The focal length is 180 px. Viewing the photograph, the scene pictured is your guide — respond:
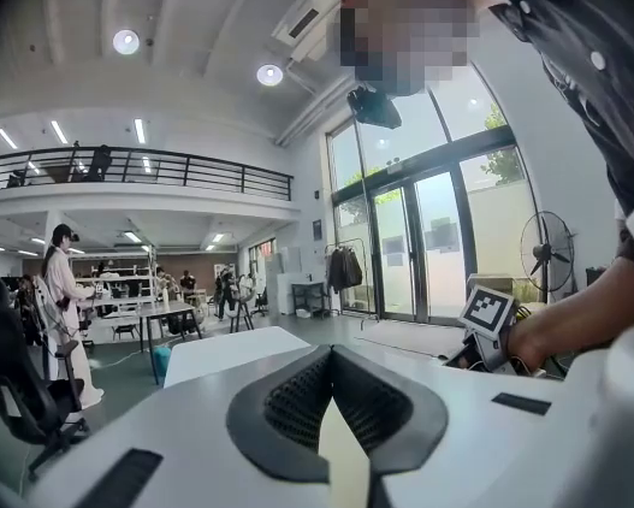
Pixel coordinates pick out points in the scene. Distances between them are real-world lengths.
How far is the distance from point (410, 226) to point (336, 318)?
2.130m

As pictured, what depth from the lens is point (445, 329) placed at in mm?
2135

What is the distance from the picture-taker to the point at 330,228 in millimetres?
3893

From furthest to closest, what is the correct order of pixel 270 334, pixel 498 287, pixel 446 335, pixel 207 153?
pixel 207 153
pixel 446 335
pixel 498 287
pixel 270 334

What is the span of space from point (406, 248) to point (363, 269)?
0.947m

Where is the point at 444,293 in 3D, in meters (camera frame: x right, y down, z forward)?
(1.929, 0.596, 2.360)

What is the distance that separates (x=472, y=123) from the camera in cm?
182.0

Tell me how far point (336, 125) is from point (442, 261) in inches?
153.64

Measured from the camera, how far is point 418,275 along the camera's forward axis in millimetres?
2666

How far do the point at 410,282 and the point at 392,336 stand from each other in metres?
1.019

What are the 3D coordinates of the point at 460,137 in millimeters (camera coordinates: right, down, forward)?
(2100, -1760, 1987)

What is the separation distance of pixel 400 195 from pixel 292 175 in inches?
118.87

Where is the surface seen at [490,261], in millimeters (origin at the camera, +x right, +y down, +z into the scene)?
(2343, 99, 1870)

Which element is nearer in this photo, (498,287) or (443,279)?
(498,287)

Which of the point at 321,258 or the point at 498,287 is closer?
the point at 498,287

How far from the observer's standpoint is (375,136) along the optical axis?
3174 millimetres

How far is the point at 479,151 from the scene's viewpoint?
180.7 centimetres

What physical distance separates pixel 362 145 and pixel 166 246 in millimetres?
6440

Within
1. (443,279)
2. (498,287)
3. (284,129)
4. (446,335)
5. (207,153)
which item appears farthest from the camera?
(284,129)

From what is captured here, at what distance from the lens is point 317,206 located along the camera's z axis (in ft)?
13.377

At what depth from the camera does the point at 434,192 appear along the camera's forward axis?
2.418m

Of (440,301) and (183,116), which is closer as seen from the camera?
(440,301)

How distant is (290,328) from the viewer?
290.9 centimetres
